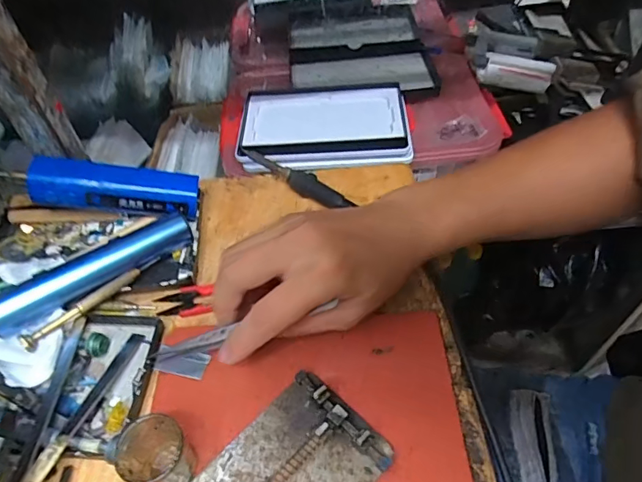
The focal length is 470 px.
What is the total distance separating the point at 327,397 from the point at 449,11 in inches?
26.08

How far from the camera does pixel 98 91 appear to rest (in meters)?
0.70

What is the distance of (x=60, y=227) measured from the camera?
1.397 feet

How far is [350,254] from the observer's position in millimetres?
284

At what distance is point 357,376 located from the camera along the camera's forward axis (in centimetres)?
32.4

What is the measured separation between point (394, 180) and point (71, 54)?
631 mm

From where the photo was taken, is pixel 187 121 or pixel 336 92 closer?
pixel 336 92

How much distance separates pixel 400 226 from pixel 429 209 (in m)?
0.03

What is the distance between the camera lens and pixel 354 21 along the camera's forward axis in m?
0.66

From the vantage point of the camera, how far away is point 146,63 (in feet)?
2.44

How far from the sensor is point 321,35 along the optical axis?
0.65 meters

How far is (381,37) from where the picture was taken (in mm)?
625

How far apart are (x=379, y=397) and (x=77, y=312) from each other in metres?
0.23

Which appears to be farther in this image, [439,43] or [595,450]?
[439,43]

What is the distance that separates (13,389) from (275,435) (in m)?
0.18

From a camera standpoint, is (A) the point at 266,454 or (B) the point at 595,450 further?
(B) the point at 595,450

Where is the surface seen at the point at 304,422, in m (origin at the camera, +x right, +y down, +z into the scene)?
(-0.011, 0.117, 0.304)

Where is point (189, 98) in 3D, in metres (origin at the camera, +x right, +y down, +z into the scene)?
(-0.195, -0.213, 0.703)

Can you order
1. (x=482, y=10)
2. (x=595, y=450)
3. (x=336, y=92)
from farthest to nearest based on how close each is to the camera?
(x=482, y=10)
(x=336, y=92)
(x=595, y=450)

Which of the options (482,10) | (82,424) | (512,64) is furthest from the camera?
(482,10)

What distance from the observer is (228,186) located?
457 mm

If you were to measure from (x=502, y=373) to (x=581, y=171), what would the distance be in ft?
0.83

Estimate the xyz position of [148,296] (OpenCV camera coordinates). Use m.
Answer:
(-0.138, 0.045, 0.379)
